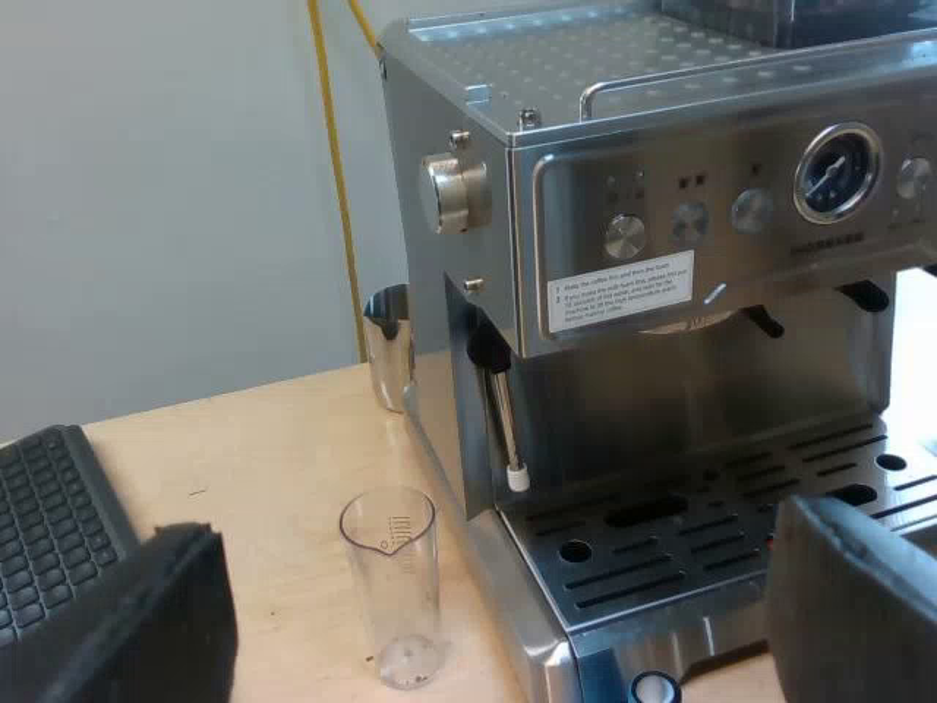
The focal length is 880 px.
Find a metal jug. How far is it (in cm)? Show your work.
Pixel: (388, 346)
Endpoints: (384, 288), (394, 412)
Size in pixels = sqrt((394 - 384)**2 + (412 - 288)**2) = 124 px
True size ~ 10.8 cm
Depth = focal length * true size / size in pixels = 880 * 10.8 / 124 = 76.6 cm
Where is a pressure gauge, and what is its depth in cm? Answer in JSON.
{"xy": [836, 172], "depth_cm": 39.4}
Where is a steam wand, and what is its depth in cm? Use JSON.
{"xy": [502, 418], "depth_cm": 52.3}
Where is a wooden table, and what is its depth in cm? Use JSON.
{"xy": [264, 454], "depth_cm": 73.3}
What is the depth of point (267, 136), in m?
1.065
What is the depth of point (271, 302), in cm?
115.1
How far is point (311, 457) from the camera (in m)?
0.725
